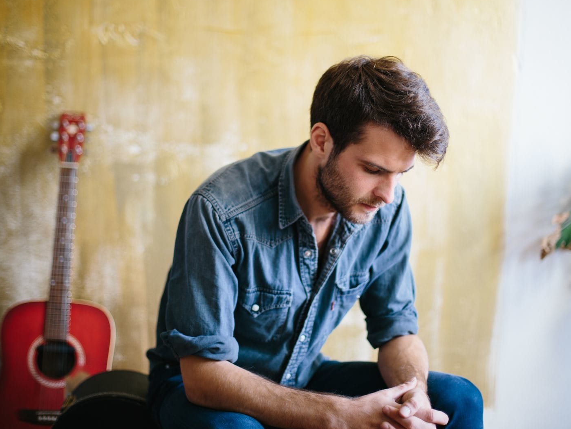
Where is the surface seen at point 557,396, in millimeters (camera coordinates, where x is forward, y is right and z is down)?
(2139, 1135, 760)

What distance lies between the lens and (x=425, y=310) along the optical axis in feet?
6.87

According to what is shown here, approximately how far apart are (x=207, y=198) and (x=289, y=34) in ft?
3.28

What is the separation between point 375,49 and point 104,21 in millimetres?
997

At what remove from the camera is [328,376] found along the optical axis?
4.61ft

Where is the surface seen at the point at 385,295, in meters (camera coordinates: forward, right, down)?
(1.43, 0.28, 0.22)

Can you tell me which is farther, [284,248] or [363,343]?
[363,343]

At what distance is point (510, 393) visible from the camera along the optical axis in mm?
2131

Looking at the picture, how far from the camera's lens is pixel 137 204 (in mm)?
1917

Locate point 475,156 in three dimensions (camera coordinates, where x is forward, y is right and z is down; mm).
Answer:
(2029, 754, -230)

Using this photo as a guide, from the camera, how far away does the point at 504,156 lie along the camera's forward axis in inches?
79.9

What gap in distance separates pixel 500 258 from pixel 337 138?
4.00 ft

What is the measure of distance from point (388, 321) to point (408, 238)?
0.79 ft

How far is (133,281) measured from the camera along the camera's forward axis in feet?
6.40

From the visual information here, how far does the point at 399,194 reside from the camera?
1.43m

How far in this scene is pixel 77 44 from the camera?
1.84 m

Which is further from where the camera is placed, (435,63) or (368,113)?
(435,63)

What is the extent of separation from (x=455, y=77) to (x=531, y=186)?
53cm

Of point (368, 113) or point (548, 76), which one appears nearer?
point (368, 113)

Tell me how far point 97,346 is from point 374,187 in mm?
1146

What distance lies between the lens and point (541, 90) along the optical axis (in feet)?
6.60
